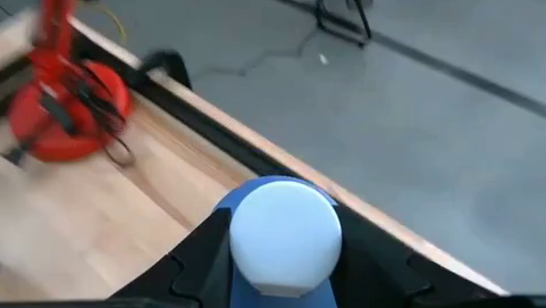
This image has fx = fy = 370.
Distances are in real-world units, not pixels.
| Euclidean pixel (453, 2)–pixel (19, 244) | 7.1 feet. |
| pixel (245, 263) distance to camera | 0.3 feet. |
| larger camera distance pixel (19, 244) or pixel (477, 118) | Pixel (477, 118). |
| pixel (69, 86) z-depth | 1.4 feet. |
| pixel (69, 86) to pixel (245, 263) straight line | 1.4 feet. |
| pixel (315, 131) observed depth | 4.9 feet. |
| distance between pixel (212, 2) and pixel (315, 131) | 3.3 feet. |
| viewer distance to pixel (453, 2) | 6.4 feet. |
